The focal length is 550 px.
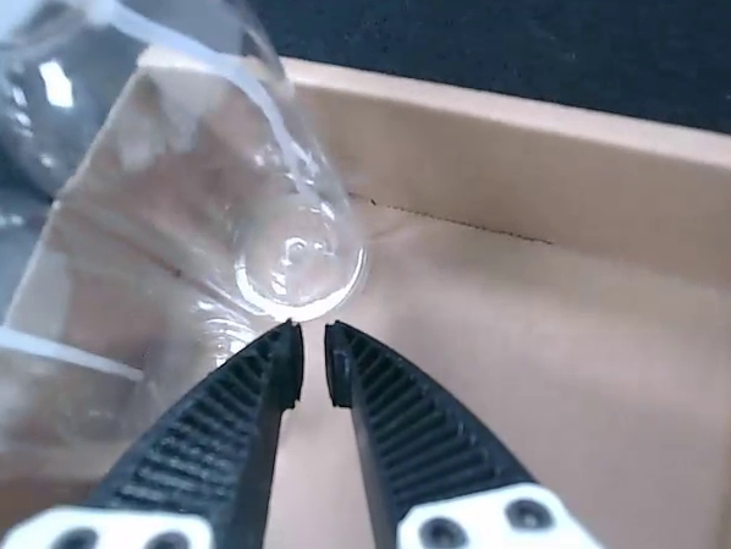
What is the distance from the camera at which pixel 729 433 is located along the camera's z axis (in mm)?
127

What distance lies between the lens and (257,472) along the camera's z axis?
9.8 centimetres

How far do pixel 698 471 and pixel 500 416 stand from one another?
46mm

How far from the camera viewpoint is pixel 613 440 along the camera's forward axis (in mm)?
132

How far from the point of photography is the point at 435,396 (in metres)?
0.10

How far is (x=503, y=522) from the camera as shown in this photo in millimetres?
77

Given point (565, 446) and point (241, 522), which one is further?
point (565, 446)

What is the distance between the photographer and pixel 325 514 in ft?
0.46

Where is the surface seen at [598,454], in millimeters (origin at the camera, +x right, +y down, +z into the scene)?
(56, 43, 132)

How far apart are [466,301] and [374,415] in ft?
0.19

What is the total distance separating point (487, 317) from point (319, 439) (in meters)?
0.06

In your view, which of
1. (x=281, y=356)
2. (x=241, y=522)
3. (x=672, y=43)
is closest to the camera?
(x=241, y=522)

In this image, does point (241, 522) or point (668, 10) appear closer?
point (241, 522)

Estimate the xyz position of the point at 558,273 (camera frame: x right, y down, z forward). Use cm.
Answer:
(5.2, 0.0, 14.7)

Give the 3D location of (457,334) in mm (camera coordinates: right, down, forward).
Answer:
(25, 16, 148)

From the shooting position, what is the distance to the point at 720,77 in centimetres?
15.2

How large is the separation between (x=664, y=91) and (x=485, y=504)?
0.427ft

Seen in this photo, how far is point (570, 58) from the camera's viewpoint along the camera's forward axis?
163 millimetres

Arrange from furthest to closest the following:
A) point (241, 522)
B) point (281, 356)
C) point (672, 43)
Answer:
point (672, 43)
point (281, 356)
point (241, 522)

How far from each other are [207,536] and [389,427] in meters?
0.04

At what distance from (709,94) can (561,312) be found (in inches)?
2.91

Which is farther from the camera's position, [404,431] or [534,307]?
[534,307]

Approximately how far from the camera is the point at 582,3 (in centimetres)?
16.7
